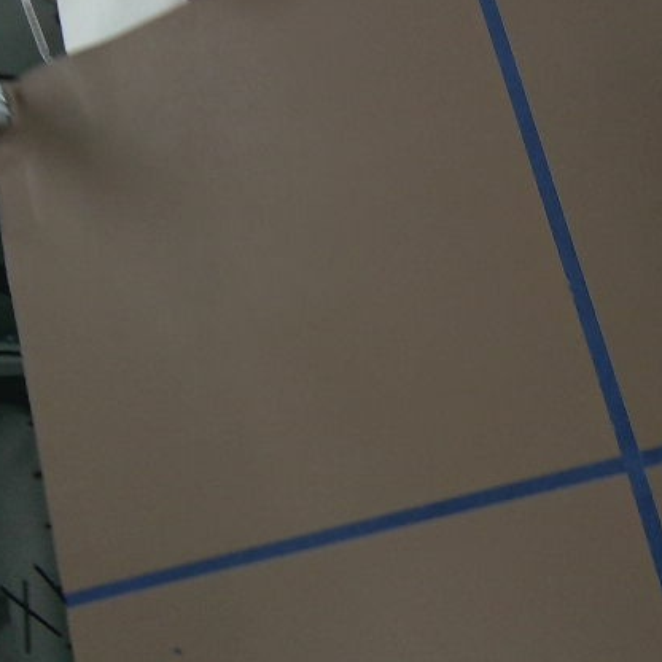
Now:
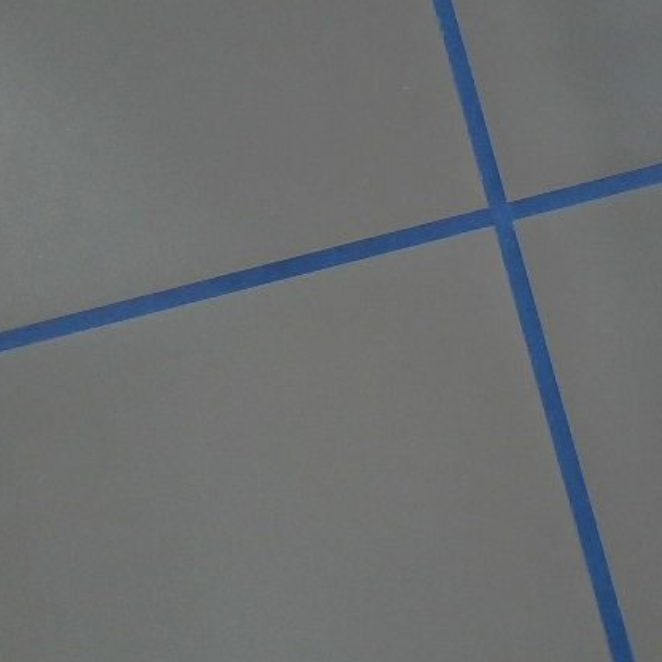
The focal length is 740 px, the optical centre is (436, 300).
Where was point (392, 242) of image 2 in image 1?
[537, 488]
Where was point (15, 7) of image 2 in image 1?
[219, 284]
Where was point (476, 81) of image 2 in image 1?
[606, 335]
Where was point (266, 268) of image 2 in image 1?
[429, 510]
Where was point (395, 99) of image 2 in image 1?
[532, 354]
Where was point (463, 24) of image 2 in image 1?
[592, 280]
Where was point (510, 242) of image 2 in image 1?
[646, 489]
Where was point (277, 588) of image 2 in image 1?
out of view
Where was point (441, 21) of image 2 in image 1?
[571, 278]
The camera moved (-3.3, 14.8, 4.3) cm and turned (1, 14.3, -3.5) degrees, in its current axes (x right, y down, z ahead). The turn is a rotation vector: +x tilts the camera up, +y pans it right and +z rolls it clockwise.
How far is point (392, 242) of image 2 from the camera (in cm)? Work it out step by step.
Same point in image 1: (537, 488)
Lens distortion: small
Without the rotation = (537, 488) rotated by (-1, -14.3, 3.5) degrees = (339, 502)
Shift in y = 502 - 242 = 260 px
Pixels from centre = 502 - 300 = 202 px
Depth = (focal length × move down - pixels from centre × move ahead) / shift = (740 × 14.8 - 202 × 4.3) / 260 = (10952 - 868.6) / 260 = 10083.4 / 260 = 38.8 cm
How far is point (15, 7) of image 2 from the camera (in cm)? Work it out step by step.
Same point in image 1: (219, 284)
Lens distortion: small
Without the rotation = (219, 284) rotated by (-1, -14.3, 3.5) degrees = (-1, 275)
Shift in y = 275 - 7 = 268 px
Pixels from centre = 275 - 300 = -25 px
Depth = (focal length × move down - pixels from centre × move ahead) / shift = (740 × 14.8 - (-25) × 4.3) / 268 = (10952 - (-107.5)) / 268 = 11059.5 / 268 = 41.3 cm
